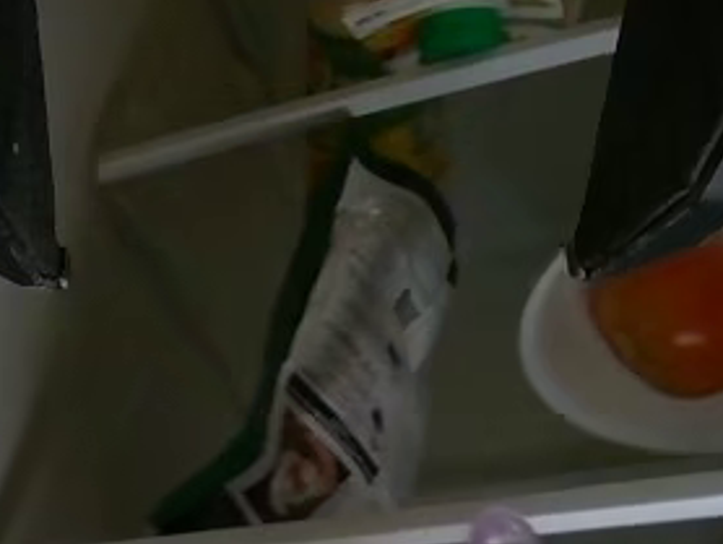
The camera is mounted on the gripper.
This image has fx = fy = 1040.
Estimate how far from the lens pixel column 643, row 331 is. around 40.9 cm
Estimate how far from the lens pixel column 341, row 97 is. around 40.4 cm
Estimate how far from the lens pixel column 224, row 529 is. around 28.7 cm
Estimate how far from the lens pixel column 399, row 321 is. around 39.4 cm
